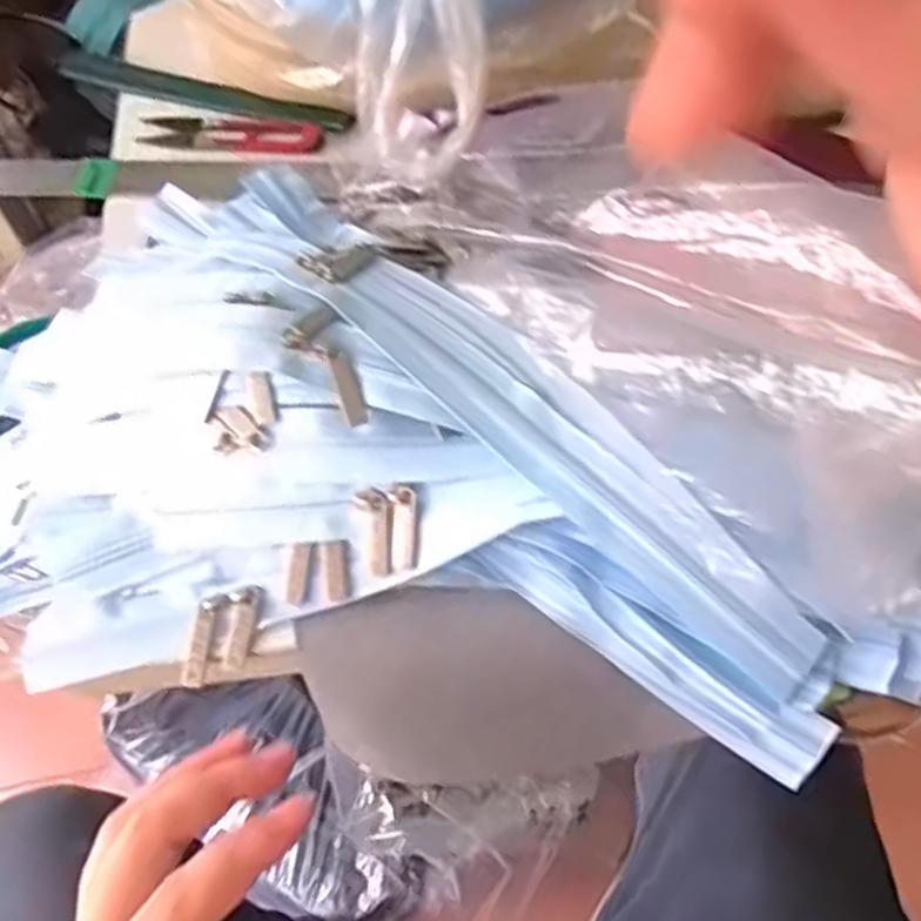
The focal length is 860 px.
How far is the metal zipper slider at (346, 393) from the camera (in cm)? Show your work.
Edges: (337, 350), (359, 426)
Physical size ≈ 3.5 cm
Apparent size = √((359 − 337)² + (426 − 350)²) = 79 px
Distance = focal length × physical size ÷ apparent size = 860 × 3.5 ÷ 79 = 38.1 cm
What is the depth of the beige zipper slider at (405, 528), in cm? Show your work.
Edges: (402, 484), (406, 571)
Physical size ≈ 3.9 cm
Apparent size = √((406 − 402)² + (571 − 484)²) = 87 px
Distance = focal length × physical size ÷ apparent size = 860 × 3.9 ÷ 87 = 38.6 cm
